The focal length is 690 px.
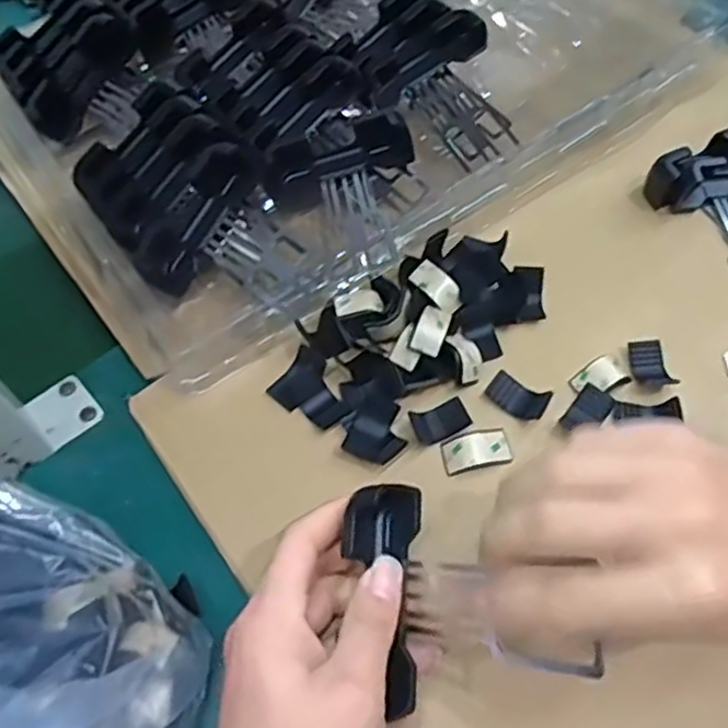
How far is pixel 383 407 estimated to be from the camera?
398mm

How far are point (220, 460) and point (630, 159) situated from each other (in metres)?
0.364

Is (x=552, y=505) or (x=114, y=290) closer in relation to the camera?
(x=552, y=505)

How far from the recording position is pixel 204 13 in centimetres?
56.6

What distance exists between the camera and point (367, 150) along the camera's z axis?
18.01 inches

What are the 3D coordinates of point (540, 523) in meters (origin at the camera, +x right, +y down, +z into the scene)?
(0.066, 0.059, 0.258)

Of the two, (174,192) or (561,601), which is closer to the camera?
(561,601)

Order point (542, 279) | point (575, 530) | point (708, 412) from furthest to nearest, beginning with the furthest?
point (542, 279)
point (708, 412)
point (575, 530)

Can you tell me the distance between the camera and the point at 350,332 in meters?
0.419

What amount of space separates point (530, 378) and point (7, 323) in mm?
350

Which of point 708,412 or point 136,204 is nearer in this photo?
point 708,412

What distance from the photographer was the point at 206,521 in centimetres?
38.7

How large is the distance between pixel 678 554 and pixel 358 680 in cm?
13.5

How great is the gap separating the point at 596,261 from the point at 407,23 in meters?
0.221

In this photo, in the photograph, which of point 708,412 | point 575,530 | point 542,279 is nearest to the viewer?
point 575,530

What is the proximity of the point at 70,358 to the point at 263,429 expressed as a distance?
16.1 cm

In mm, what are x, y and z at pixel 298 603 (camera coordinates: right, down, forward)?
(-27, 100, 299)

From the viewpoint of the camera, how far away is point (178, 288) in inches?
17.11

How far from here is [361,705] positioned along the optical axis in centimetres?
28.4

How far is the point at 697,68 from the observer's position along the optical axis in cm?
51.7

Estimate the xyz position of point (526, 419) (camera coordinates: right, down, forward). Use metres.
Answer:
(0.096, 0.033, 0.406)

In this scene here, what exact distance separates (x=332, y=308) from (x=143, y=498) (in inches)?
5.98

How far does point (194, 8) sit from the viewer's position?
1.852ft
